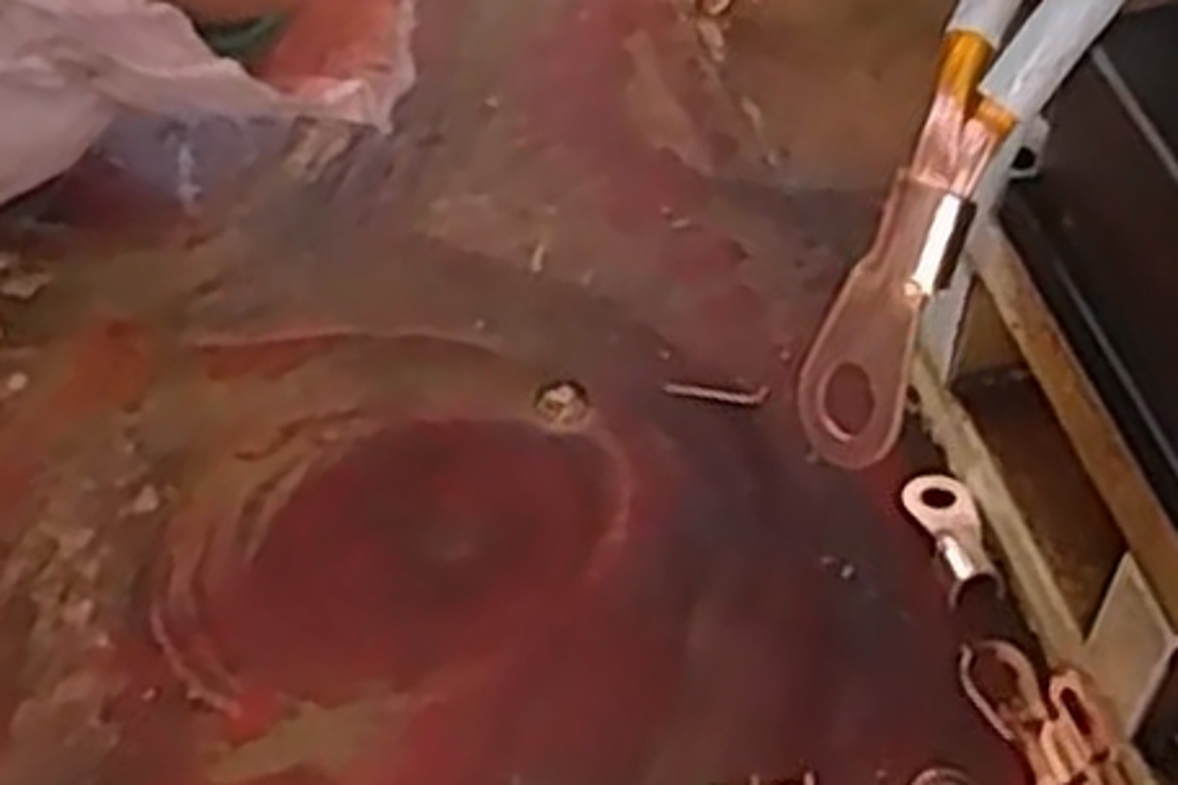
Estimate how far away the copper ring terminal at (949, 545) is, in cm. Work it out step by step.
Edges: (922, 473), (984, 587)
Real size ≈ 2.2 cm
Size in the image = √((984 - 922)² + (587 - 473)²) = 130 px
Focal length ≈ 1750 px
Distance = focal length · real size / size in the image = 1750 · 2.2 / 130 = 29.6 cm
